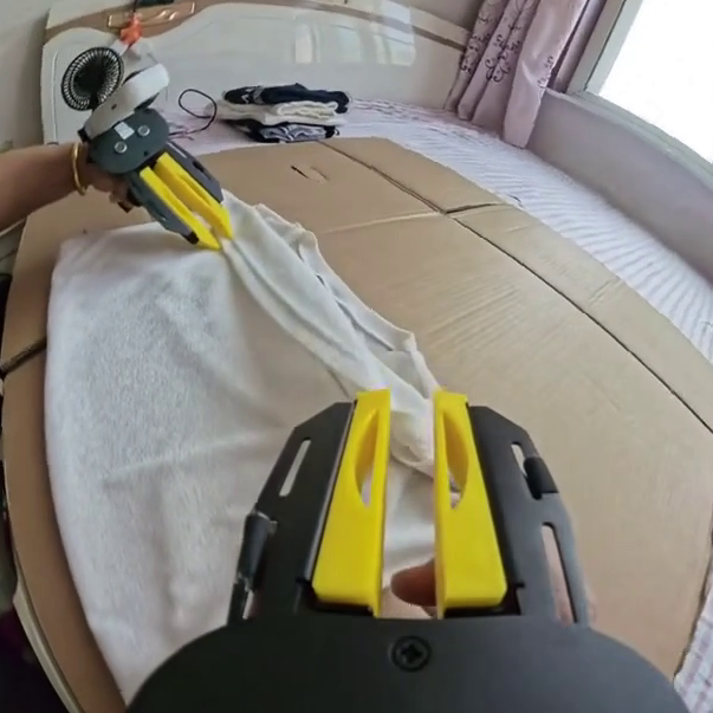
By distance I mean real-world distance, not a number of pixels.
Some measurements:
pixel (582, 303)–pixel (643, 248) distance - 1077 mm
depth to pixel (643, 248) - 1129 mm
measured depth of pixel (582, 303) - 595 mm
greater camera distance (pixel (571, 153), pixel (653, 183)) - pixel (571, 153)
pixel (604, 216) depth (from camera) - 1290 mm
Distance (pixel (653, 183), pixel (330, 387)) - 2410 mm
